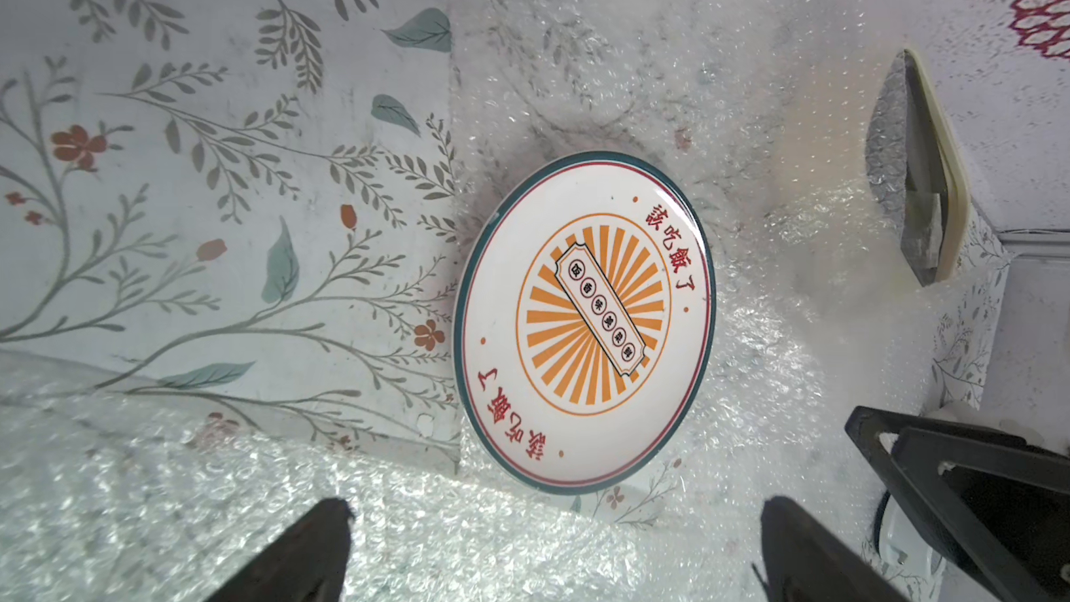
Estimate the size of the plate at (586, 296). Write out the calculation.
Real span ~ 18.0 cm
Edge pixels: (584, 153), (584, 492)
Apparent span = 492 - 153 = 339 px
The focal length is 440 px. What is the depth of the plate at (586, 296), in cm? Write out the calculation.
Distance = focal length * real span / apparent span = 440 * 18.0 / 339 = 23.4 cm
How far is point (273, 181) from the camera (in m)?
0.176
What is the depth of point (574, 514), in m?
0.261
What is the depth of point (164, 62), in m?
0.157
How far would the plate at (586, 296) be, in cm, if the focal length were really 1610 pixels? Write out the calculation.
Distance = focal length * real span / apparent span = 1610 * 18.0 / 339 = 85.5 cm
